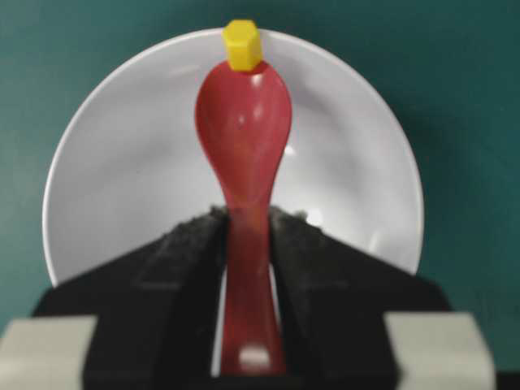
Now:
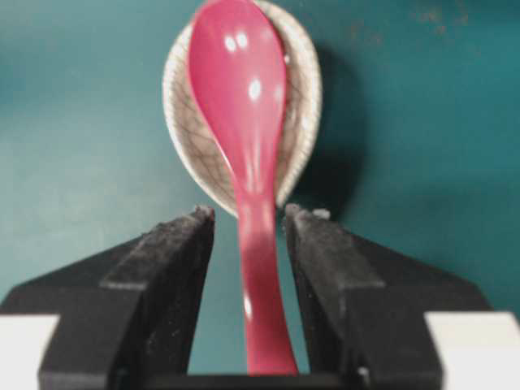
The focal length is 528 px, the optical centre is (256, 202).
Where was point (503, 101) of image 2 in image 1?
out of view
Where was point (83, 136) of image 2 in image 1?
out of view
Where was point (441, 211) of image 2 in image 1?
out of view
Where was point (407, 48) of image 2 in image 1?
out of view
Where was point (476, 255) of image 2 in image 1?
out of view
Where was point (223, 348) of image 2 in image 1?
out of view
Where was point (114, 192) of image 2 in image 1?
out of view
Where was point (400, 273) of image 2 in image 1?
on the gripper
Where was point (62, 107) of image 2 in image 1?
out of view
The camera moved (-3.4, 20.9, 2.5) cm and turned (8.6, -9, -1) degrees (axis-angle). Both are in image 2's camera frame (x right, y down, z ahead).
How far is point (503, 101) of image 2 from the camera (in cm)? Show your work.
In image 1: out of view, so can't triangulate
Depth by eye ≈ 20.7 cm
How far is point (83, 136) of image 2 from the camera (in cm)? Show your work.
In image 1: out of view, so can't triangulate
Depth by eye ≈ 25.4 cm
